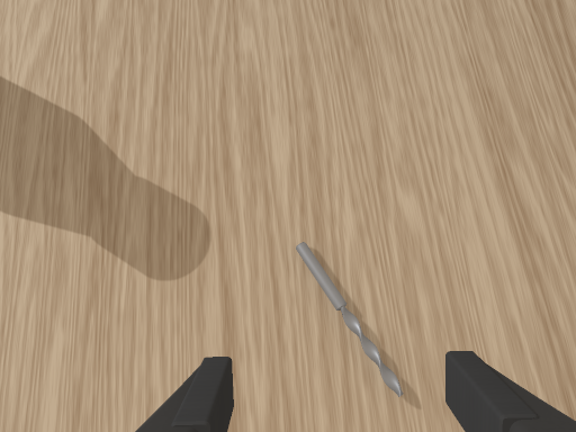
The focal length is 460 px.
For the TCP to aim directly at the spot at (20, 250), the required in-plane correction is 5.4 inches to the left and 0.7 inches up.
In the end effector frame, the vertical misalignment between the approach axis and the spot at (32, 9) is 5.7 inches up.
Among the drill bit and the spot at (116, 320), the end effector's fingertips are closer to the drill bit.
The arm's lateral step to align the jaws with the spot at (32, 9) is 6.3 inches to the left.
